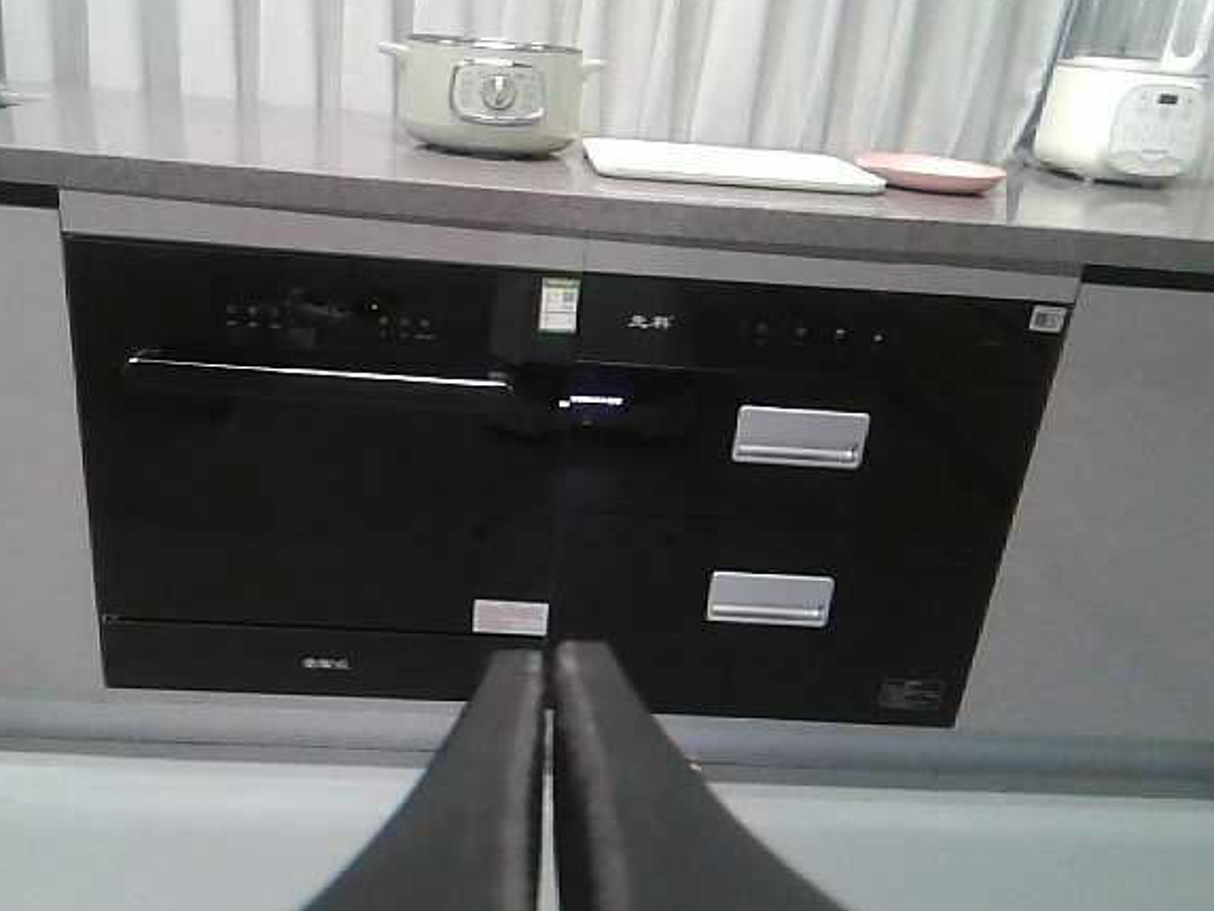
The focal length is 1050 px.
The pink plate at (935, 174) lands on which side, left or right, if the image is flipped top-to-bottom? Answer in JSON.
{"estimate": "right"}

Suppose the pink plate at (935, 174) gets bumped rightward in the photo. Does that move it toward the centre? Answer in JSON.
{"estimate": "no"}

